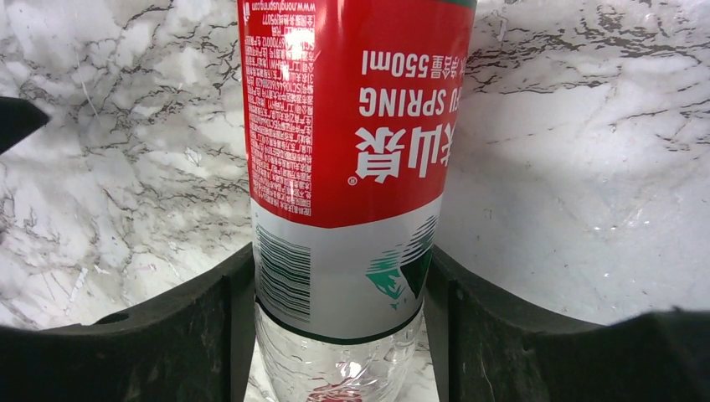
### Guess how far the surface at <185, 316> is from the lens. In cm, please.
7.6

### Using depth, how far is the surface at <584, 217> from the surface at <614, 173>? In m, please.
0.017

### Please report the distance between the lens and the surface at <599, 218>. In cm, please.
12.1

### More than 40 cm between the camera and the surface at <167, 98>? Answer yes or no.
no

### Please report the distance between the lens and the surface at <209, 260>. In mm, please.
215

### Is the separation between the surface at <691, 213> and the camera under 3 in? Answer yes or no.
no

